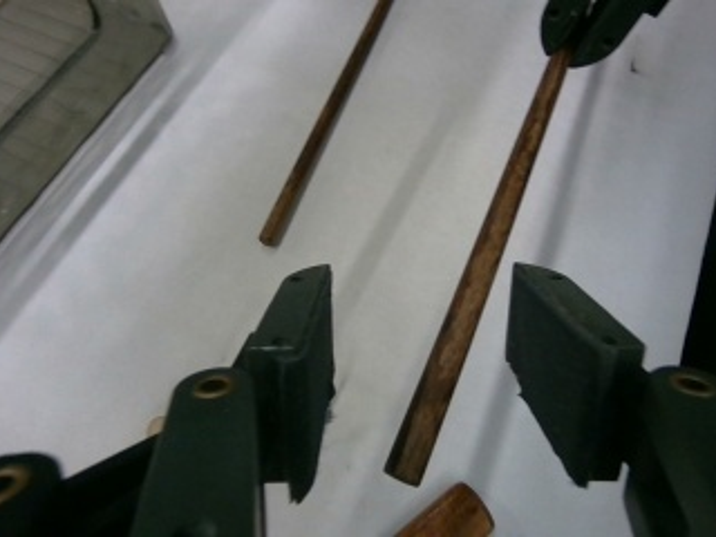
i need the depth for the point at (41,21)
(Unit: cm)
17 centimetres
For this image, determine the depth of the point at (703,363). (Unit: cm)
21 centimetres
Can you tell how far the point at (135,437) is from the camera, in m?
0.16 metres
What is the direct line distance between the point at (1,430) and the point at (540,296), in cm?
18 centimetres
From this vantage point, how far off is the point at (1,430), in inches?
7 inches
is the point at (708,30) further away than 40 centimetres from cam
nope
